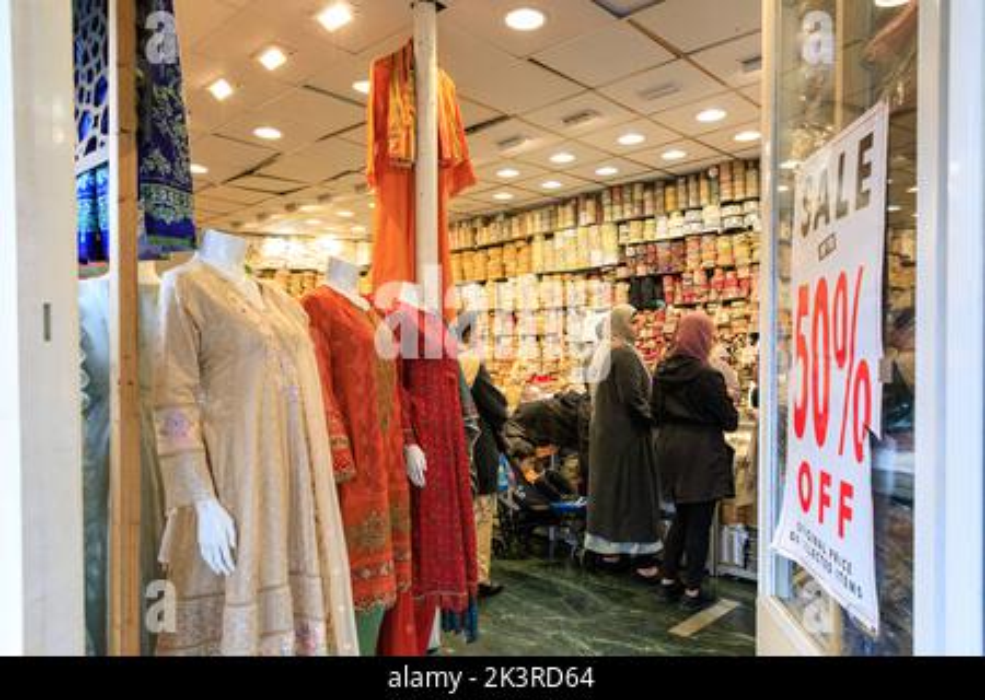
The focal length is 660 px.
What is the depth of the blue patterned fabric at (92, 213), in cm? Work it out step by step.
Edge pixels: (92, 168), (92, 263)
Physical span ≈ 18.6 cm
Span in the image = 263 - 168 = 95 px
Depth = focal length × physical span / span in the image = 660 × 18.6 / 95 = 129.2 cm
